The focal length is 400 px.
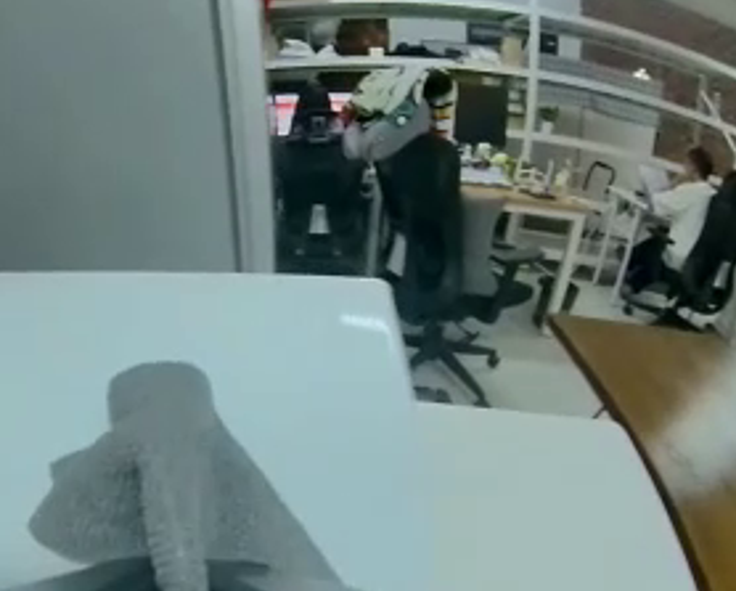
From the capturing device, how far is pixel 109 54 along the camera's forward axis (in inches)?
18.25

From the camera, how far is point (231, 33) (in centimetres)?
49.5

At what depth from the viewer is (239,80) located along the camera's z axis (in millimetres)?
529

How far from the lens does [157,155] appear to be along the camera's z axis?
1.806 ft

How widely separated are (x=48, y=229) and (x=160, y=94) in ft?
1.055

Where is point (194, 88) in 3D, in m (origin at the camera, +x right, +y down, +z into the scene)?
(-0.219, -0.306, 0.519)

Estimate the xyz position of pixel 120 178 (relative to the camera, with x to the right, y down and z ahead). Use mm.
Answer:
(-372, -205, 552)

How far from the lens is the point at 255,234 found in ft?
2.116

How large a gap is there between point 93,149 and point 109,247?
175 millimetres

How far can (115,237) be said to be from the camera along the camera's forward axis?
59.6 cm

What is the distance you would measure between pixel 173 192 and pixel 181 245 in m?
0.093

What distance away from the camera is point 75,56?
17.71 inches

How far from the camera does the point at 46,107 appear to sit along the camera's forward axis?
468mm

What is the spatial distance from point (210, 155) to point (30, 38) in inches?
13.23

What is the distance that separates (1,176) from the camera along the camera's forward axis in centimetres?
49.2

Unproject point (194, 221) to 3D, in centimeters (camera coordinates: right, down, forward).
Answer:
(-26.9, -12.9, 61.3)
